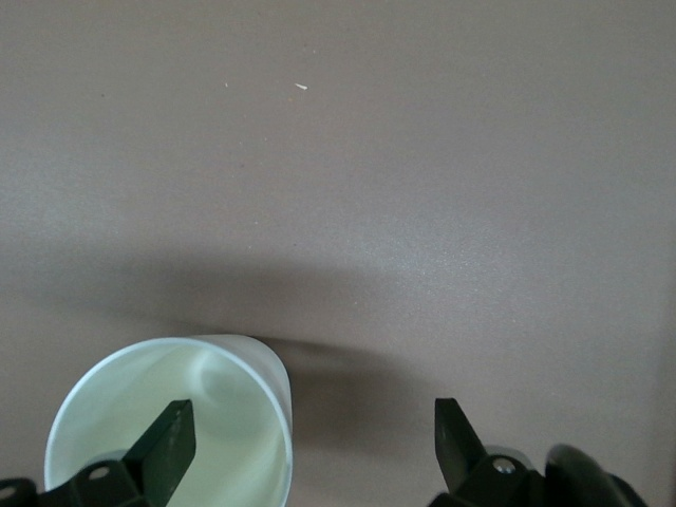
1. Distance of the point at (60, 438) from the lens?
12.6 cm
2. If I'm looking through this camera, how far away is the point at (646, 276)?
20.9 cm
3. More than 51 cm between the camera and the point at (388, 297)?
no
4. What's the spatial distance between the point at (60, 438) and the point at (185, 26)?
19.8 cm
